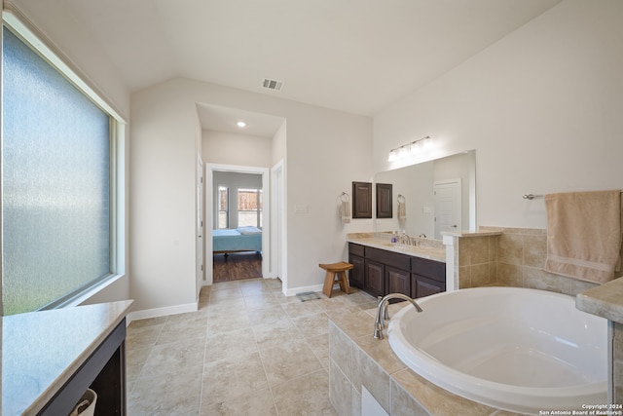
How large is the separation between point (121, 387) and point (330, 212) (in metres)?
2.78

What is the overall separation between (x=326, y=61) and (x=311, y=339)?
287 centimetres

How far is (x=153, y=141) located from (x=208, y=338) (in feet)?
7.32

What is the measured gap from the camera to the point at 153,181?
8.36ft

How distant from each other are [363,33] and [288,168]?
1.74 metres

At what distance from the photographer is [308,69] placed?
2.55 meters

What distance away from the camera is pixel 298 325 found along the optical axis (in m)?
2.36

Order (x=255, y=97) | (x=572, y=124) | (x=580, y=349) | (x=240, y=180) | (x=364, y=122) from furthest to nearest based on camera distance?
1. (x=240, y=180)
2. (x=364, y=122)
3. (x=255, y=97)
4. (x=572, y=124)
5. (x=580, y=349)

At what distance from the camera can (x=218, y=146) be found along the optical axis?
146 inches

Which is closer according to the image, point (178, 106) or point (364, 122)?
point (178, 106)

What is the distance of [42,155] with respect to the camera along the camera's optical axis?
4.58 feet

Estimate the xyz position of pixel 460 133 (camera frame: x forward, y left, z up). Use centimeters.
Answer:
(241, -162, 80)

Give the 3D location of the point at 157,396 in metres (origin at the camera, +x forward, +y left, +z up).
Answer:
(1.48, 1.03, -1.25)

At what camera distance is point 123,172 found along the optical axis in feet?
7.64

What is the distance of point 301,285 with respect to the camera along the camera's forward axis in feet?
10.6

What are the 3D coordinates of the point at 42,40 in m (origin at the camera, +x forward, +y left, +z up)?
(1.27, 1.54, 0.96)

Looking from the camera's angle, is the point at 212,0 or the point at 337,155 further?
the point at 337,155

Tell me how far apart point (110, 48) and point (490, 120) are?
352 cm

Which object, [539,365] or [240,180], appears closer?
[539,365]

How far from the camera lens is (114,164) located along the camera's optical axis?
2.31 meters

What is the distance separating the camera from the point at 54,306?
145cm

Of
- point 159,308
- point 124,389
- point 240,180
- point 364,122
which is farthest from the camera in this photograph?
point 240,180

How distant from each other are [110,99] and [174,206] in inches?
45.7
